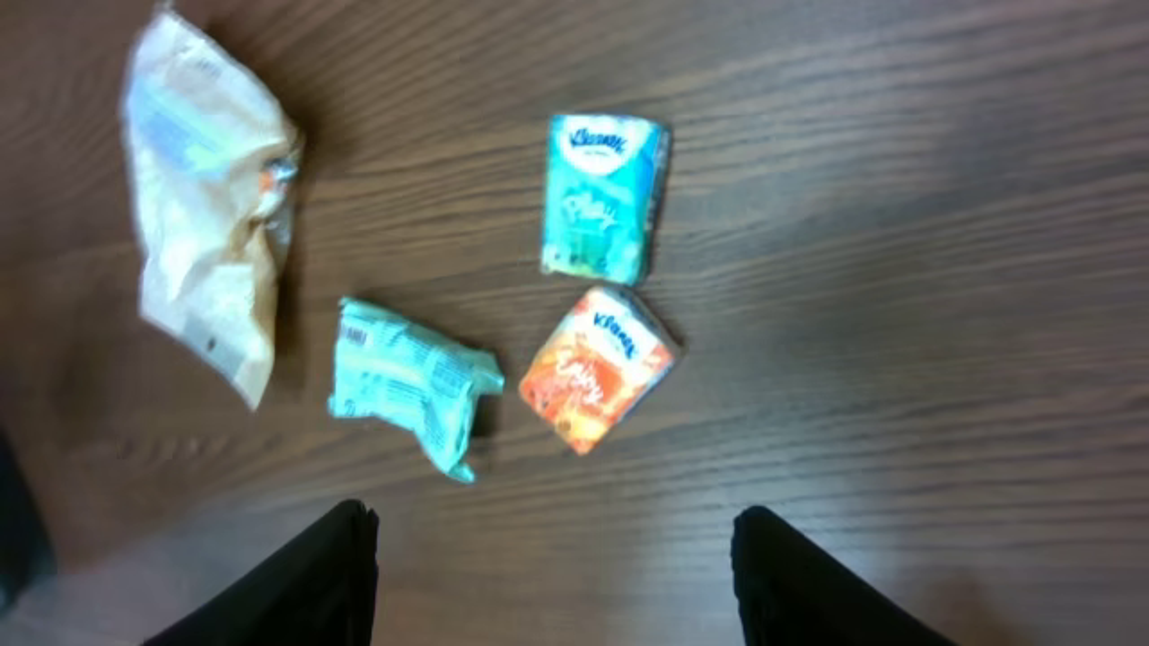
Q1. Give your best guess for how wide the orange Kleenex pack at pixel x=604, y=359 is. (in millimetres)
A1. 53 millimetres.

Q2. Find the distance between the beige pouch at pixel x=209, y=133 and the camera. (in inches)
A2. 12.1 inches.

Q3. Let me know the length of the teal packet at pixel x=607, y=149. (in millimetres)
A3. 74 millimetres.

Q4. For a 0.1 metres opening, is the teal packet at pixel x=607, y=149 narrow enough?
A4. Yes.

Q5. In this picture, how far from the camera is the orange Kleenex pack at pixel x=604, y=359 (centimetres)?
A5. 28.5 centimetres.

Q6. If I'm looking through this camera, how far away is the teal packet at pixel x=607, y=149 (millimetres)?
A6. 263 millimetres.

